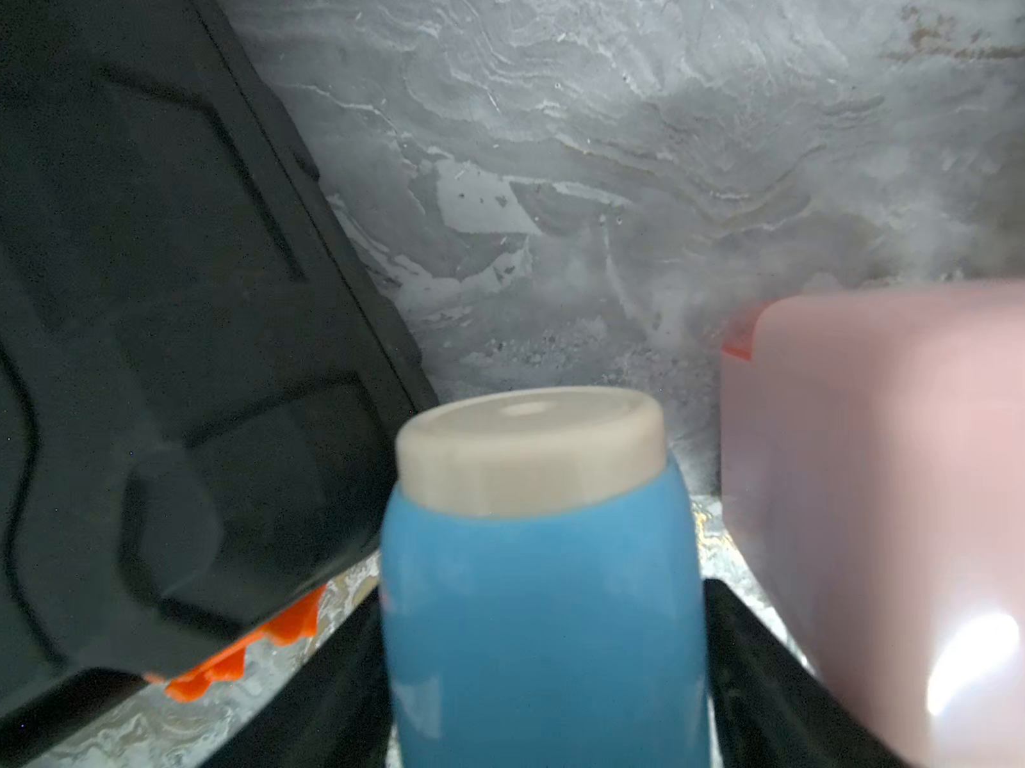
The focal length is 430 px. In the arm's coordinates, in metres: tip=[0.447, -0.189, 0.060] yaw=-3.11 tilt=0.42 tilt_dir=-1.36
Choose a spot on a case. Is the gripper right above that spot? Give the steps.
Case: pixel (113, 333)
Where the gripper would land: (563, 519)
Offset right in the picture ~ -0.063 m
Offset up in the picture ~ 0.057 m
Picture right, in the arm's axes = (cos(yaw), sin(yaw)) = (cos(-3.11), sin(-3.11)) = (-1.000, -0.032)
Picture up, in the arm's axes = (-sin(yaw), cos(yaw)) = (0.032, -1.000)
Move = offset right * picture right + offset up * picture up = -0.063 * (-1.000, -0.032) + 0.057 * (0.032, -1.000) = (0.065, -0.055) m
Goal = tip + move = (0.447, -0.189) + (0.065, -0.055) = (0.512, -0.244) m
Distance to move = sqrt(0.065**2 + (-0.055)**2) = 0.085 m
Lined up (within 0.02 m)? 0.085 >= 0.02, so no
